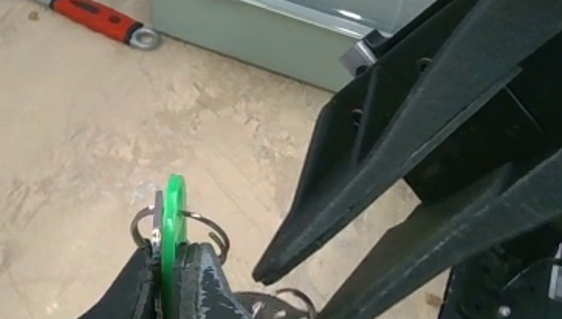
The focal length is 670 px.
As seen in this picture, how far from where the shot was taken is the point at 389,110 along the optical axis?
0.655ft

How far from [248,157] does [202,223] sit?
0.092 meters

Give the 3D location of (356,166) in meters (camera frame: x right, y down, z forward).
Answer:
(0.019, 0.002, 0.177)

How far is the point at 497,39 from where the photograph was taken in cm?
16.9

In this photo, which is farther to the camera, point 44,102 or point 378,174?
point 44,102

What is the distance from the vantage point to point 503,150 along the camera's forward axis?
7.82 inches

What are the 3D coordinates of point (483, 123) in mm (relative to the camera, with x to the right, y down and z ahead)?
(59, -11, 202)

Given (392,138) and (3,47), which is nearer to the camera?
(392,138)

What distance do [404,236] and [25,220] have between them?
18.28 inches

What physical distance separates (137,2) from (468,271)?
472mm

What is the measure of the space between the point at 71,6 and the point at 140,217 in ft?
0.961

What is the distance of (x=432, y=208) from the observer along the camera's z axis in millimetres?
203

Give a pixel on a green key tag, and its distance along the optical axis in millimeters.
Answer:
[174,212], 136 millimeters

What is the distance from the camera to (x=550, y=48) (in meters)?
0.186

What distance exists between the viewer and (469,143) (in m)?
0.206

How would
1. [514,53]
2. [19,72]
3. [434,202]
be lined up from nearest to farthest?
[514,53]
[434,202]
[19,72]

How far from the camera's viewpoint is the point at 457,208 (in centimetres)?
18.6

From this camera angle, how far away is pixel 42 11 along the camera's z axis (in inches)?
29.27
